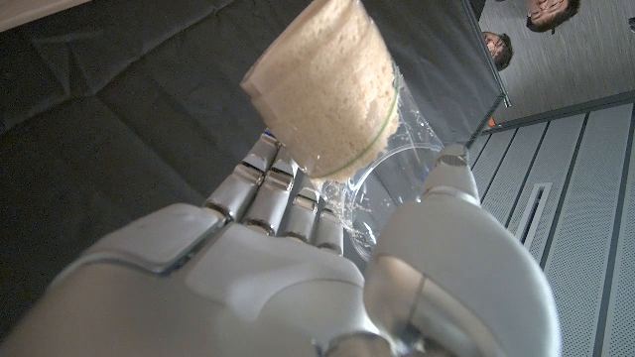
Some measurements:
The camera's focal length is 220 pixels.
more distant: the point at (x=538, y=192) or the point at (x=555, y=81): the point at (x=555, y=81)
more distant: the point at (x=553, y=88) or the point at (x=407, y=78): the point at (x=553, y=88)
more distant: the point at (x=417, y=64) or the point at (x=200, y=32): the point at (x=417, y=64)
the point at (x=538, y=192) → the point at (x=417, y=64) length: 1286 millimetres
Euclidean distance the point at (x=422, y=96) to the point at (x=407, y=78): 84 millimetres
